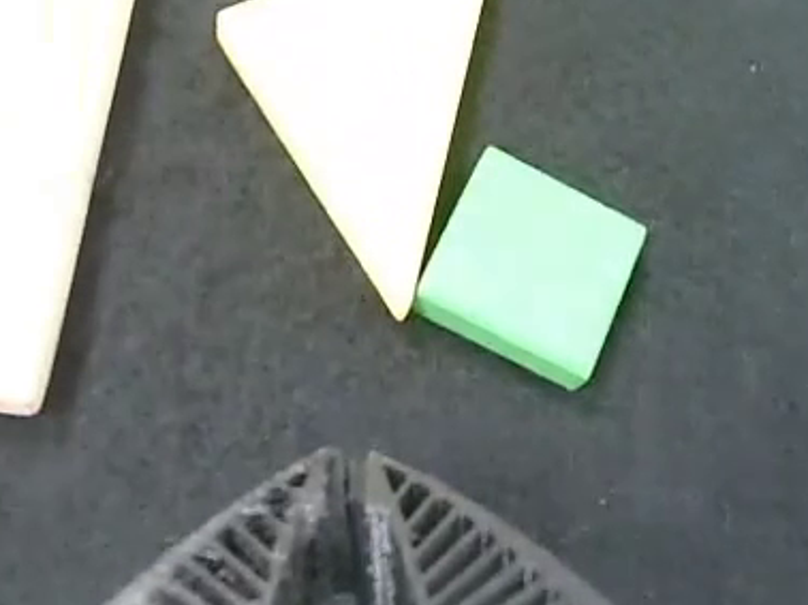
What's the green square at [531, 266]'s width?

1.4 inches

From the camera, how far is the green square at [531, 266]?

7.1 inches

